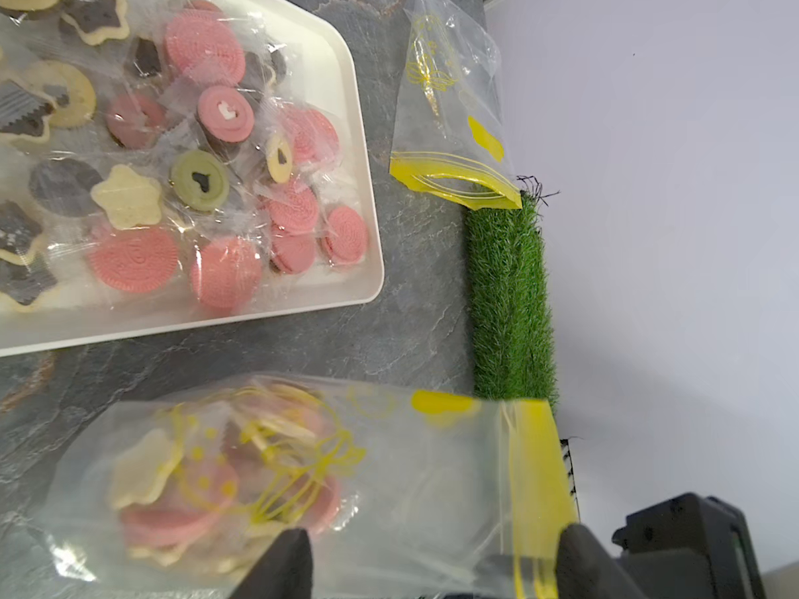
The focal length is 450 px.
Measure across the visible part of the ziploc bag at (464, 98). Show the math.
Actual span ~ 20.5 cm
Endpoints: (454, 201), (473, 20)
Apparent span = sqrt((473 - 454)**2 + (201 - 20)**2) = 182 px
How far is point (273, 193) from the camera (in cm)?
29.2
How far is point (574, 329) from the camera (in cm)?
73.3
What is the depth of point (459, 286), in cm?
53.8
